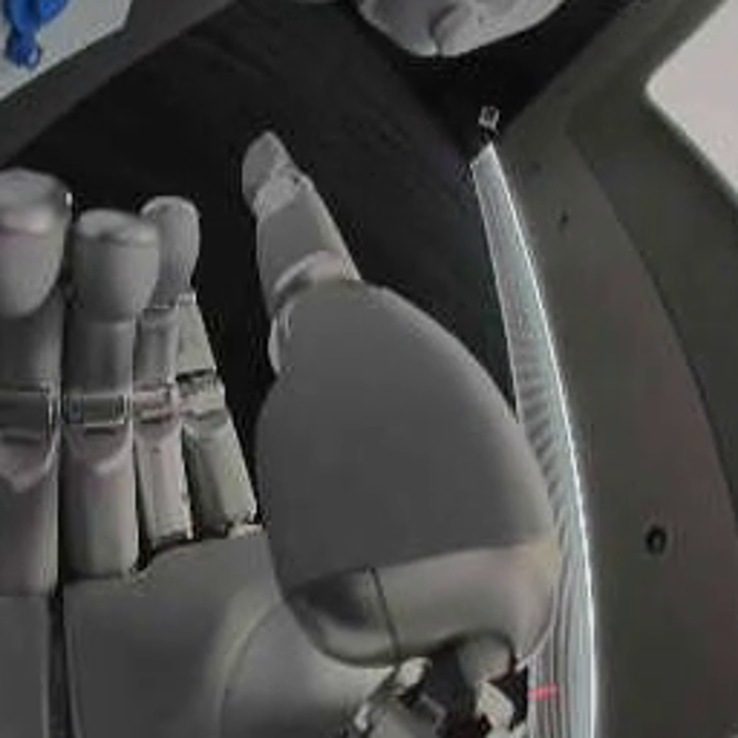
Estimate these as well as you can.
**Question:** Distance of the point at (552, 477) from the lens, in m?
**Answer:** 1.48 m

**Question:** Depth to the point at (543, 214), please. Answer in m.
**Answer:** 1.93 m

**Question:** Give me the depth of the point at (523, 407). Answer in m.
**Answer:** 1.69 m

